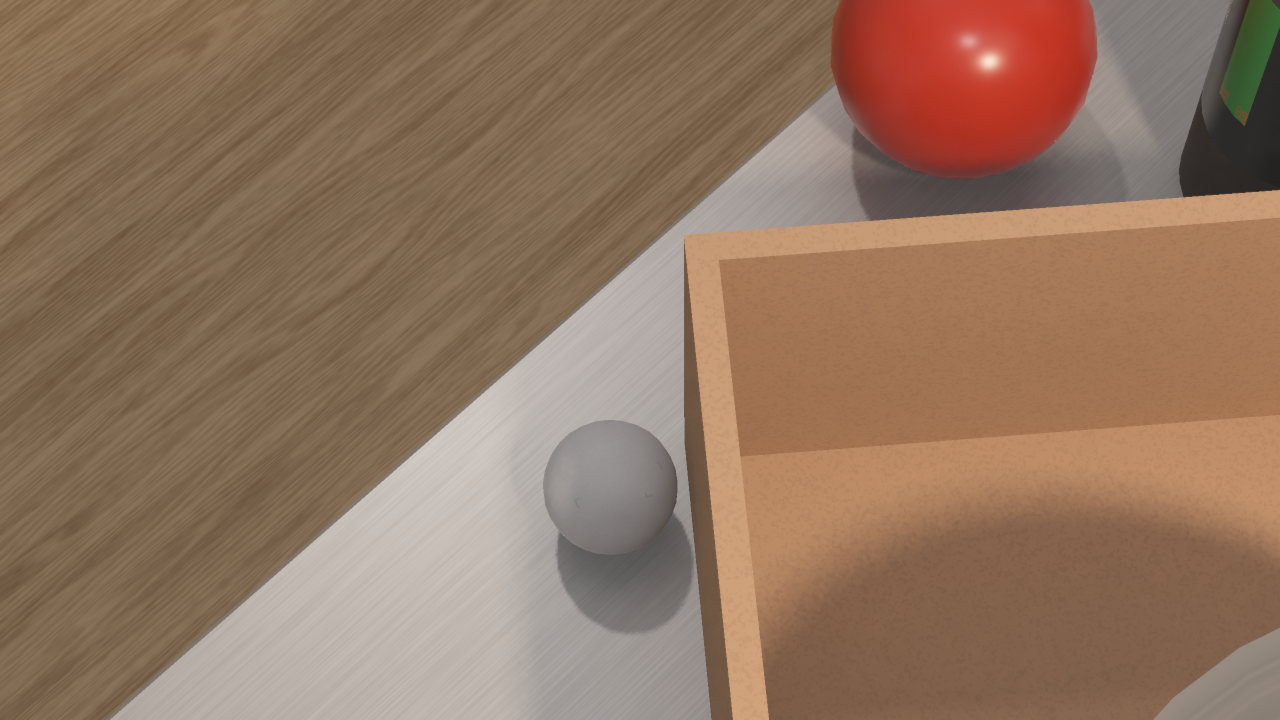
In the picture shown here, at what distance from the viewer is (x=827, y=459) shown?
74.5cm

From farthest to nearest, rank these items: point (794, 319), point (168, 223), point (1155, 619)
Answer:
1. point (168, 223)
2. point (1155, 619)
3. point (794, 319)

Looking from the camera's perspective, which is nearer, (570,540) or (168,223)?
(570,540)

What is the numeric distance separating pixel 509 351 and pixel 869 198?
3.369 feet

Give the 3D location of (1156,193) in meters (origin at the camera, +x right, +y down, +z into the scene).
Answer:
(0.167, -0.054, 0.792)

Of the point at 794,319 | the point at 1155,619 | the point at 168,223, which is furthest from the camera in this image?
the point at 168,223

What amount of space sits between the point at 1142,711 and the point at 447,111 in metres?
1.275

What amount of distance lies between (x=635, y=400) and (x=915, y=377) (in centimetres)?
9.6

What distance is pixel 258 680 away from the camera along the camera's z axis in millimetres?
716

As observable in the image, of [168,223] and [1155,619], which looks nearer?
[1155,619]

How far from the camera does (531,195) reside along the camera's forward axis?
1870 millimetres

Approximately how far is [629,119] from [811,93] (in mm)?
144

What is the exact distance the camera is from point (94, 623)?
1.706 m

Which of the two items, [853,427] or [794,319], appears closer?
[794,319]

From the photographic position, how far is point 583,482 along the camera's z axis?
2.310 ft

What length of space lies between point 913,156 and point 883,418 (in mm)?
87

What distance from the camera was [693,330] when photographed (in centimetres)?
63.3

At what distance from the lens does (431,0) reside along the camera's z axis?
77.20 inches

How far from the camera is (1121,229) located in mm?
645

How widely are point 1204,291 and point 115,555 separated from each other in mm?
1188

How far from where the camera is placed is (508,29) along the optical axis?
1946mm

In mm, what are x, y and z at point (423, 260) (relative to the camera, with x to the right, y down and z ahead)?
(-163, -75, 1844)

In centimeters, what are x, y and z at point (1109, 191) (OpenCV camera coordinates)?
(15.2, -5.5, 79.3)
